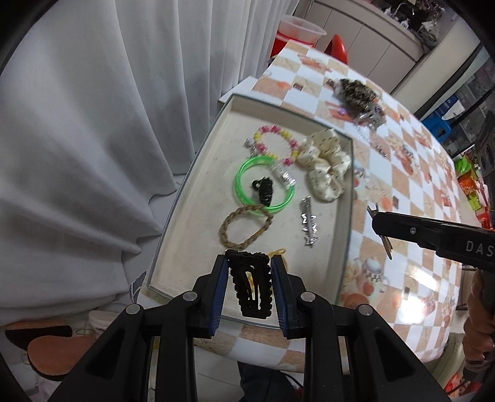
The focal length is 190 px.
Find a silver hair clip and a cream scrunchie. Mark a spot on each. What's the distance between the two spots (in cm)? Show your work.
Silver hair clip: at (309, 226), depth ≈ 24.6 cm
Cream scrunchie: at (325, 164), depth ≈ 25.2 cm
Gap across the image ≈ 9.1 cm
Depth gap = 25.2 - 24.6 = 0.6 cm
Straight-line distance = √(gap across the image² + depth gap²) = √(9.1² + 0.6²) = 9.1 cm
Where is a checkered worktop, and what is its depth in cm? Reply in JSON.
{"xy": [402, 173], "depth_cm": 32.4}
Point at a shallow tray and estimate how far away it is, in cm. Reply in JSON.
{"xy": [189, 186], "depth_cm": 22.4}
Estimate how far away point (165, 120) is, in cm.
48.3
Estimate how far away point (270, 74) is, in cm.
34.1
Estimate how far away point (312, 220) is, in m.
0.249
